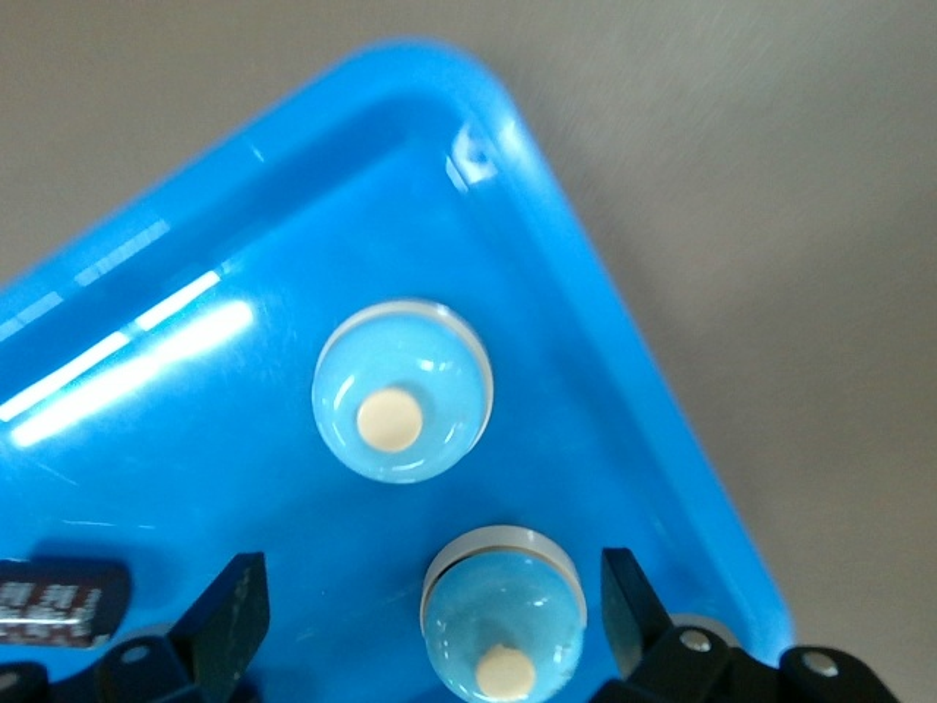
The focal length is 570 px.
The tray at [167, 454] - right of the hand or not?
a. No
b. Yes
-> a. No
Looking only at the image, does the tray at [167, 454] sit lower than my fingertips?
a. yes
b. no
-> b. no
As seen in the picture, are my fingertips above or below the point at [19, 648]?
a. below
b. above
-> b. above
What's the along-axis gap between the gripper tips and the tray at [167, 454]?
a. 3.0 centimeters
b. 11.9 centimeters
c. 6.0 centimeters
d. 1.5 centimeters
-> c. 6.0 centimeters
